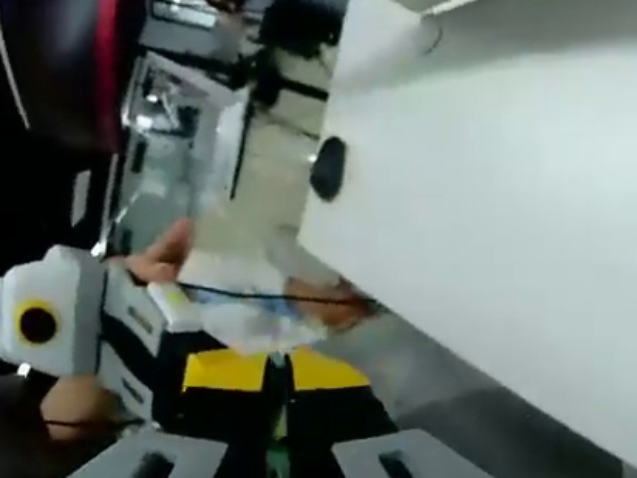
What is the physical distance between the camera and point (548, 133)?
205 mm

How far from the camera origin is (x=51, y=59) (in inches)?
18.35

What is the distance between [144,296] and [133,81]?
5.313 metres

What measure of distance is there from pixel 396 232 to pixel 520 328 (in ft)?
0.613

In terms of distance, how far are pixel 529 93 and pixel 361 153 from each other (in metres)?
0.264

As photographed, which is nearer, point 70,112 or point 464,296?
point 464,296

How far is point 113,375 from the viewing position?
0.157m

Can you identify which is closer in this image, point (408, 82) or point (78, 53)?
point (408, 82)

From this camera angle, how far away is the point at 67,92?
56.8 centimetres

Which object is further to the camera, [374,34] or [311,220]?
[311,220]

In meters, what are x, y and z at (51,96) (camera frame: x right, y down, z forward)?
(-0.673, -0.347, 0.567)

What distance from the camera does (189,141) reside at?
14.517 ft

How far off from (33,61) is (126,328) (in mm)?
766

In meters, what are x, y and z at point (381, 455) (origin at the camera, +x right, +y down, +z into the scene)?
(0.014, 0.045, 0.056)

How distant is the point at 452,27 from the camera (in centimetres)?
29.6

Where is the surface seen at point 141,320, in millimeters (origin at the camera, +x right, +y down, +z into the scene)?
(-87, 44, 144)

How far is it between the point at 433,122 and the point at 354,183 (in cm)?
16.0

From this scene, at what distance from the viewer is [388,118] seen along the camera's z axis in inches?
15.77

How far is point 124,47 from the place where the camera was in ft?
1.726

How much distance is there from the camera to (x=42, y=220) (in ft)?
9.873

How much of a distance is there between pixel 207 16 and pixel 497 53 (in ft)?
17.739

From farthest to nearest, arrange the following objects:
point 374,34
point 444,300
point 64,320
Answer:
point 374,34, point 444,300, point 64,320

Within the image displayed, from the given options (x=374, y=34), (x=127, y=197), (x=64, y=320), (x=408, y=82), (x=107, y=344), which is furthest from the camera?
(x=127, y=197)
